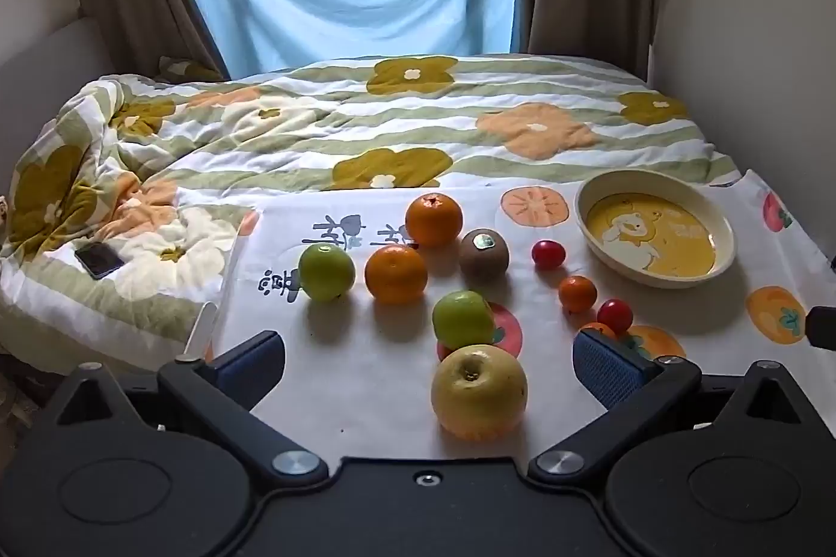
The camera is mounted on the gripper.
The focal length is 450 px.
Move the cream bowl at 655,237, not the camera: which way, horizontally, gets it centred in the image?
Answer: left
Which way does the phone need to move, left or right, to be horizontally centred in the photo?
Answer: right
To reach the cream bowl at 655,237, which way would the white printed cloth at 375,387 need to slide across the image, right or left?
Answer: right
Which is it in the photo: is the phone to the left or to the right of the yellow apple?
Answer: left
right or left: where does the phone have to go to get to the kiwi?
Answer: right
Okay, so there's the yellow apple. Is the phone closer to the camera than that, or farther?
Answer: farther
